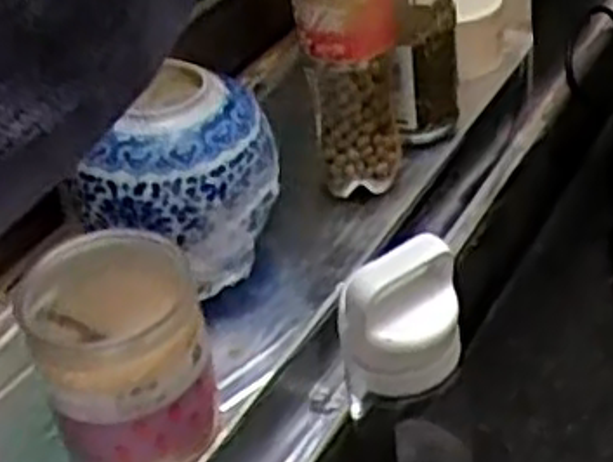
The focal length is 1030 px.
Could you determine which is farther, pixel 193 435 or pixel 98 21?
pixel 193 435

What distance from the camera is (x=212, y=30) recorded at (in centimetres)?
93.3

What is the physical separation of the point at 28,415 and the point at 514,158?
45.9 centimetres

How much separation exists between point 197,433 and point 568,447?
0.297 m

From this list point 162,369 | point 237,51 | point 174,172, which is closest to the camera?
point 162,369

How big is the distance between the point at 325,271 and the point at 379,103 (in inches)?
4.52

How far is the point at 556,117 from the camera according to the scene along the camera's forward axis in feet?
2.913

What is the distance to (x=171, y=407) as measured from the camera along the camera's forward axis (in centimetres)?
52.9

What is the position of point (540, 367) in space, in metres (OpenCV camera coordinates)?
(0.180, 0.105, 0.786)

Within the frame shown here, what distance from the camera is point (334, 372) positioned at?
656 mm

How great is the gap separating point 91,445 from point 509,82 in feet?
1.551

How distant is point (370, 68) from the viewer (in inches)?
25.20

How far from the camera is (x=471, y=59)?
80.5 centimetres

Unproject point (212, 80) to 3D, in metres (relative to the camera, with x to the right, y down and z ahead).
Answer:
(-0.055, -0.089, 0.612)

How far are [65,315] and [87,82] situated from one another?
0.833ft

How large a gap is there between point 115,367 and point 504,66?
0.461 m

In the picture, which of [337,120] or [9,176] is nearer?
[9,176]

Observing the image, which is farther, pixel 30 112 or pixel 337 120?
pixel 337 120

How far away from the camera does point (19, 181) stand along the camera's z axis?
27.7 cm

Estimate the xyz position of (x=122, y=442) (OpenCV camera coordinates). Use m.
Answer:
(-0.090, 0.103, 0.524)

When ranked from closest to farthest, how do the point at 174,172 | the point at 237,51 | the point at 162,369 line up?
the point at 162,369 → the point at 174,172 → the point at 237,51

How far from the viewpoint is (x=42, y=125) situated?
277mm

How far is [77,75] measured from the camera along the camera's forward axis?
0.927 feet
